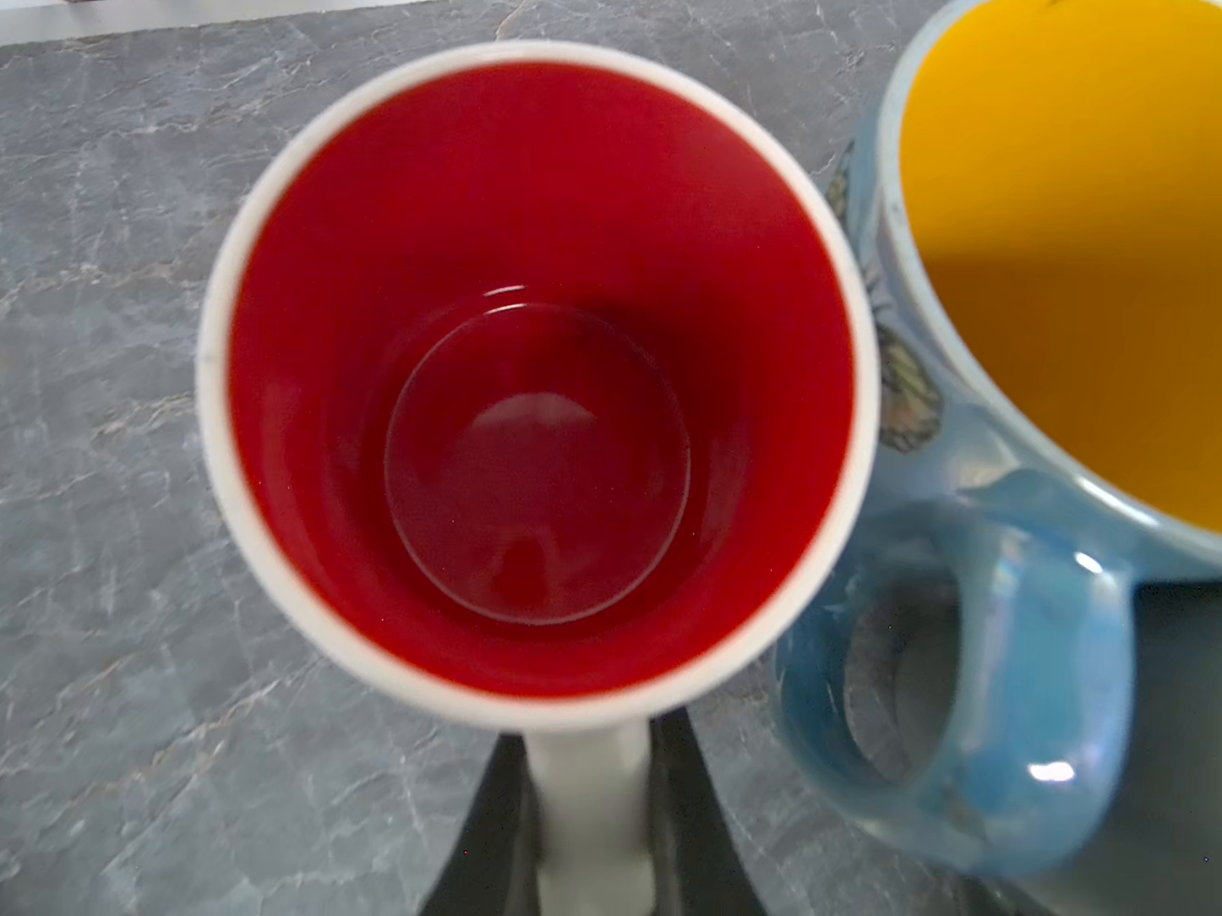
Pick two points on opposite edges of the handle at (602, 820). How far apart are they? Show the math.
True size ≈ 1.3 cm
Edges: (539, 826), (648, 816)
Size in the image = sqrt((648 - 539)^2 + (826 - 816)^2) = 109 px
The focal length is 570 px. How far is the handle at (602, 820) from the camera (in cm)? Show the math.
Distance from the camera = focal length * true size / size in the image = 570 * 1.3 / 109 = 6.8 cm
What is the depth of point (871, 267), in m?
0.079
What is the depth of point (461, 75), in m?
0.078
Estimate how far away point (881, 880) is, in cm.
15.0
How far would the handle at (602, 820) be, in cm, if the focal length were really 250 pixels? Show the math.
Distance from the camera = focal length * true size / size in the image = 250 * 1.3 / 109 = 3.0 cm
